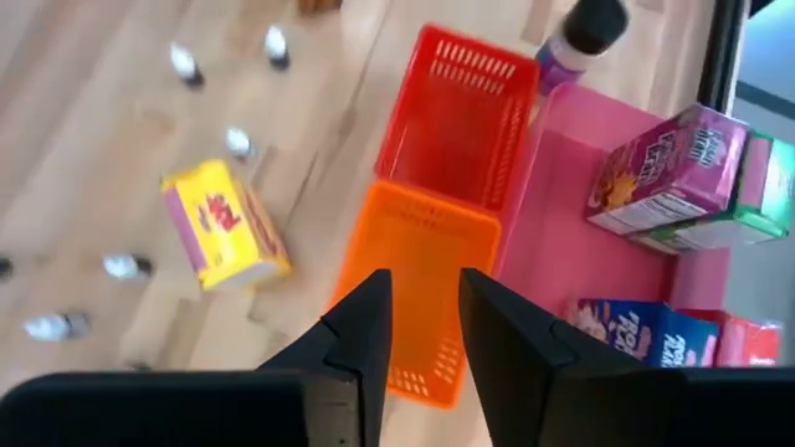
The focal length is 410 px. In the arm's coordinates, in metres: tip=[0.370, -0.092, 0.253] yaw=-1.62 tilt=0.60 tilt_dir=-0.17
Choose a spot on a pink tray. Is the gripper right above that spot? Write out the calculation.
Pink tray: pixel (567, 261)
Where the gripper would land: (382, 312)
Offset right in the image ≈ 0.177 m
Offset up in the image ≈ 0.050 m
Image right, in the arm's axes = (cos(yaw), sin(yaw)) = (cos(-1.62), sin(-1.62)) = (-0.049, -0.999)
Image up, in the arm's axes = (-sin(yaw), cos(yaw)) = (0.999, -0.049)
Move = offset right × image right + offset up × image up = 0.177 × (-0.049, -0.999) + 0.050 × (0.999, -0.049) = (0.041, -0.179) m
Target = tip + move = (0.370, -0.092) + (0.041, -0.179) = (0.411, -0.271) m
Distance to move = √(0.041² + (-0.179)²) = 0.184 m
Lined up (within 0.02 m)? 0.184 ≥ 0.02, so no
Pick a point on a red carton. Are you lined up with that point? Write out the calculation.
Red carton: pixel (749, 343)
Where the gripper would land: (382, 312)
Offset right in the image ≈ 0.229 m
Offset up in the image ≈ -0.021 m
Image right, in the arm's axes = (cos(yaw), sin(yaw)) = (cos(-1.62), sin(-1.62)) = (-0.049, -0.999)
Image up, in the arm's axes = (-sin(yaw), cos(yaw)) = (0.999, -0.049)
Move = offset right × image right + offset up × image up = 0.229 × (-0.049, -0.999) + (-0.021) × (0.999, -0.049) = (-0.032, -0.228) m
Target = tip + move = (0.370, -0.092) + (-0.032, -0.228) = (0.338, -0.320) m
Distance to move = √((-0.032)² + (-0.228)²) = 0.230 m
Lined up (within 0.02 m)? 0.230 ≥ 0.02, so no
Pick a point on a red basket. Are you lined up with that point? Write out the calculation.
Red basket: pixel (456, 130)
Where the gripper would land: (382, 312)
Offset right in the image ≈ 0.070 m
Offset up in the image ≈ 0.177 m
Image right, in the arm's axes = (cos(yaw), sin(yaw)) = (cos(-1.62), sin(-1.62)) = (-0.049, -0.999)
Image up, in the arm's axes = (-sin(yaw), cos(yaw)) = (0.999, -0.049)
Move = offset right × image right + offset up × image up = 0.070 × (-0.049, -0.999) + 0.177 × (0.999, -0.049) = (0.173, -0.079) m
Target = tip + move = (0.370, -0.092) + (0.173, -0.079) = (0.543, -0.171) m
Distance to move = √(0.173² + (-0.079)²) = 0.190 m
Lined up (within 0.02 m)? 0.190 ≥ 0.02, so no
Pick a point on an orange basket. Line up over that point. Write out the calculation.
Orange basket: pixel (424, 237)
Where the gripper would land: (382, 312)
Offset right in the image ≈ 0.038 m
Offset up in the image ≈ 0.069 m
Image right, in the arm's axes = (cos(yaw), sin(yaw)) = (cos(-1.62), sin(-1.62)) = (-0.049, -0.999)
Image up, in the arm's axes = (-sin(yaw), cos(yaw)) = (0.999, -0.049)
Move = offset right × image right + offset up × image up = 0.038 × (-0.049, -0.999) + 0.069 × (0.999, -0.049) = (0.067, -0.041) m
Target = tip + move = (0.370, -0.092) + (0.067, -0.041) = (0.437, -0.133) m
Distance to move = √(0.067² + (-0.041)²) = 0.079 m
Lined up before the move (within 0.02 m)? 0.079 ≥ 0.02, so no
